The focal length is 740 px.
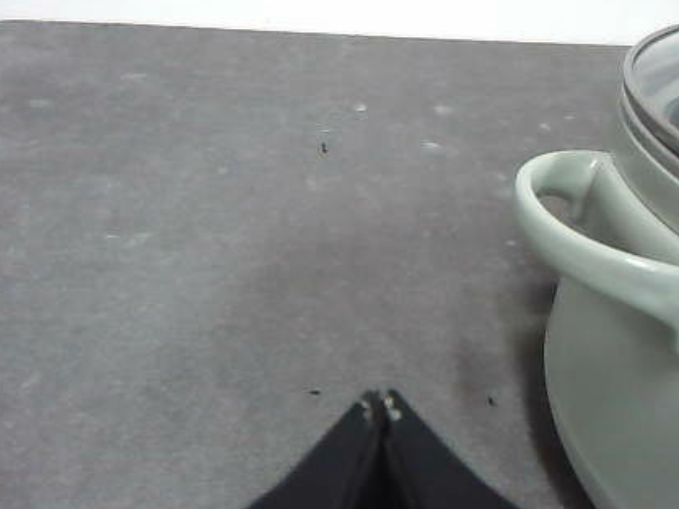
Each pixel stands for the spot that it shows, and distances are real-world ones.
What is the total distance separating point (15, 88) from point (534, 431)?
490 millimetres

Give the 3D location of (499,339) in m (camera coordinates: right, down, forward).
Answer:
(0.075, 0.040, 0.341)

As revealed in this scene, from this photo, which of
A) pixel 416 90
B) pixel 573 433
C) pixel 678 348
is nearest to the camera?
pixel 678 348

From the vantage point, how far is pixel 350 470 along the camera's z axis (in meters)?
0.098

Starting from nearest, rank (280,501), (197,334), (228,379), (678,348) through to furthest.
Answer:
(280,501), (678,348), (228,379), (197,334)

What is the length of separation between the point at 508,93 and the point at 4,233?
407mm

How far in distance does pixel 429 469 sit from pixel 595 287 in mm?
95

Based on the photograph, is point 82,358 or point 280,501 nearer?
point 280,501

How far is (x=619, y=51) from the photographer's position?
737 mm

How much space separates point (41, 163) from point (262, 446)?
288 mm

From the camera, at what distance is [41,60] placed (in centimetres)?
65.5

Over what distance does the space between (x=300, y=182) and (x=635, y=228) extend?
299 millimetres

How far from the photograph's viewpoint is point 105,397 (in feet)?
0.998

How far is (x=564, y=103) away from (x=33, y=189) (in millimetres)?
409

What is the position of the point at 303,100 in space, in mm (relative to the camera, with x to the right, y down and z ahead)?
(-28, -124, 596)

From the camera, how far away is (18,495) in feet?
0.864

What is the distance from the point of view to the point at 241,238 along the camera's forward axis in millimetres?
411

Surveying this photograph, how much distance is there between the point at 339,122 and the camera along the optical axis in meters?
0.559

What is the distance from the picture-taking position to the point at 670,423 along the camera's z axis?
0.195 meters

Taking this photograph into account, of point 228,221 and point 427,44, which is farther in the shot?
point 427,44

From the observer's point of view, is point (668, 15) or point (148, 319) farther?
point (668, 15)

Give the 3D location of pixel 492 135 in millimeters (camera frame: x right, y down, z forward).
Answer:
(114, -89, 547)

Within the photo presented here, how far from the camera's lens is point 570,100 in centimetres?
61.3
